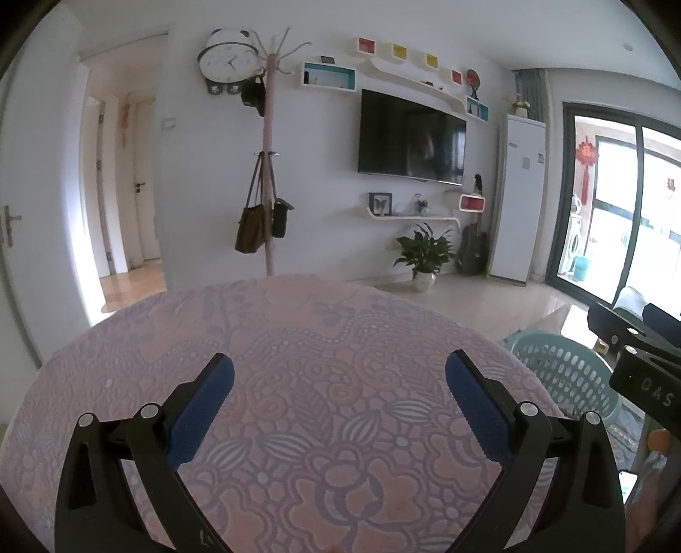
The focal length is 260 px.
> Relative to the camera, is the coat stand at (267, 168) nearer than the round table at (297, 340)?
No
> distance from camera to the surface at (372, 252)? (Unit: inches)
It's 80.1 inches away.
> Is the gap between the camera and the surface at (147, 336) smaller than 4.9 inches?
No
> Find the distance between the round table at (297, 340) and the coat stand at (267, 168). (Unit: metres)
~1.264 metres
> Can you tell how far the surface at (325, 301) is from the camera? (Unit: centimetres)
35.5 centimetres.
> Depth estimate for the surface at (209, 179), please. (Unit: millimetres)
Depth: 1376 millimetres.
